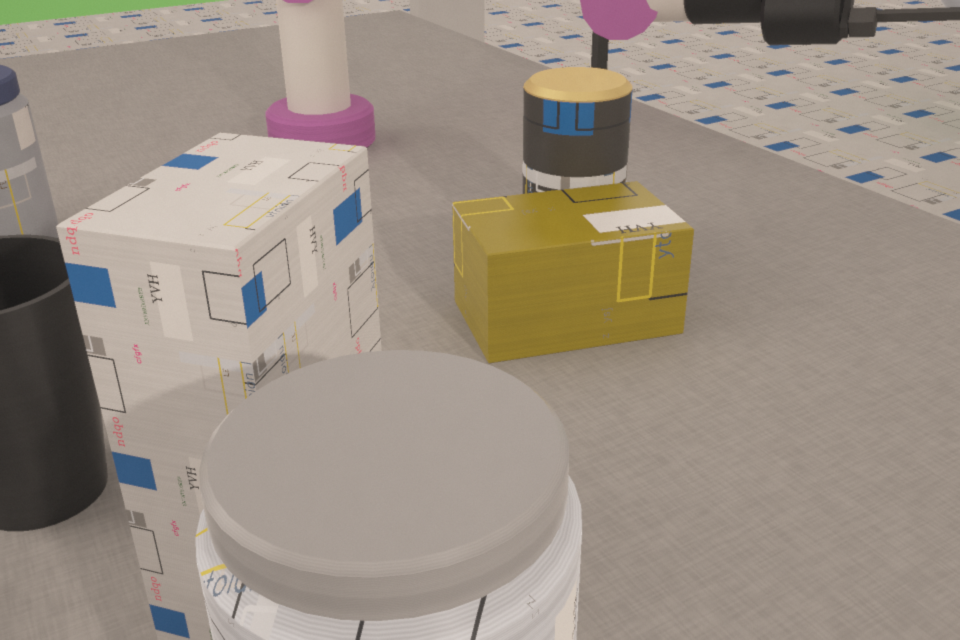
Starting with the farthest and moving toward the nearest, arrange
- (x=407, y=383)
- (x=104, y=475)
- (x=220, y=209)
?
(x=104, y=475) > (x=220, y=209) > (x=407, y=383)

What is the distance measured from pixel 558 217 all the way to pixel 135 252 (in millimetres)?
302

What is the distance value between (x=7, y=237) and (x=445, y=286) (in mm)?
267

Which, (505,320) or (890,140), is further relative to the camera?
(890,140)

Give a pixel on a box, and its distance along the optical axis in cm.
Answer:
[213, 318], 27.1 cm

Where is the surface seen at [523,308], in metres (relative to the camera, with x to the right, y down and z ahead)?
(0.023, -0.006, 0.513)

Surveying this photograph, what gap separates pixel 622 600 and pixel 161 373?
0.642ft

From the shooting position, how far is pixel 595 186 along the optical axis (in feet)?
1.88

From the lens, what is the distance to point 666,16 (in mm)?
860

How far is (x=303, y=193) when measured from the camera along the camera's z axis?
0.957ft

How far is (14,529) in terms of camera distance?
40.8 cm

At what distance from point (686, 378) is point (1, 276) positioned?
33.7 cm

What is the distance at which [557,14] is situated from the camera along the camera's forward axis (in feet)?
14.29

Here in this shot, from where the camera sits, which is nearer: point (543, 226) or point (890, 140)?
point (543, 226)

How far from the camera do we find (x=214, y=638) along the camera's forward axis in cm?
20.8

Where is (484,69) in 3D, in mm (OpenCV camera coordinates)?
(5, -284, 1081)

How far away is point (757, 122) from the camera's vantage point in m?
2.91

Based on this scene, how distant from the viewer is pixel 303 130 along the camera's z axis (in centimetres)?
80.4
